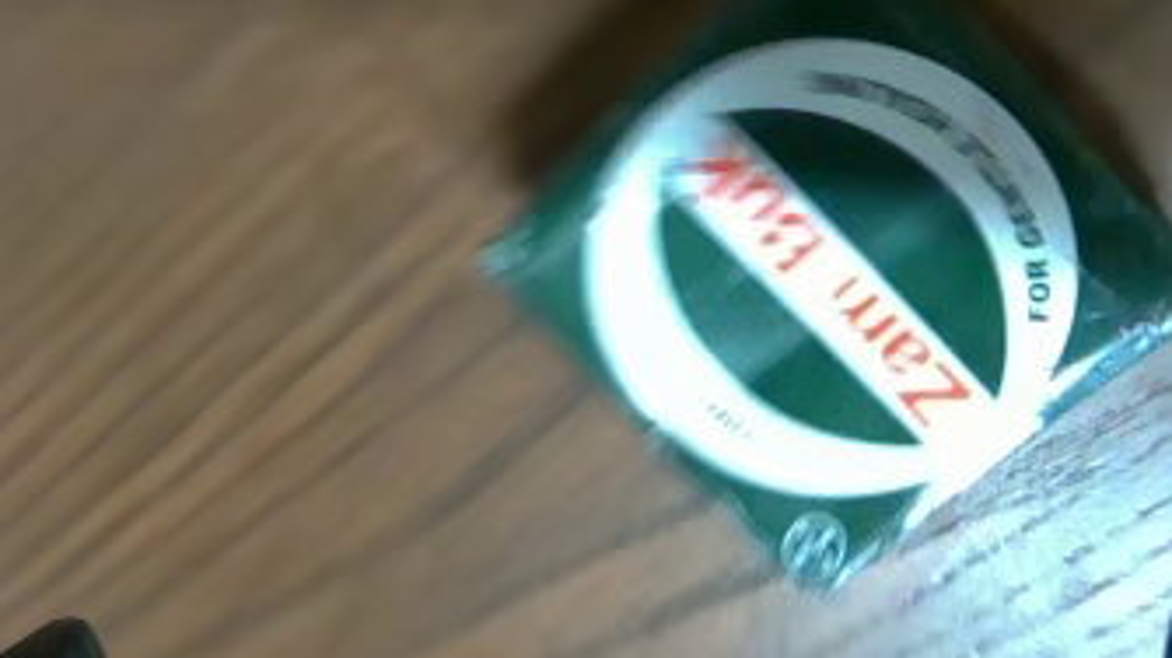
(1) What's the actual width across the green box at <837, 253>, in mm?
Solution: 60
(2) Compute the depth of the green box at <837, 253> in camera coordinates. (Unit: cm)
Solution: 13.0
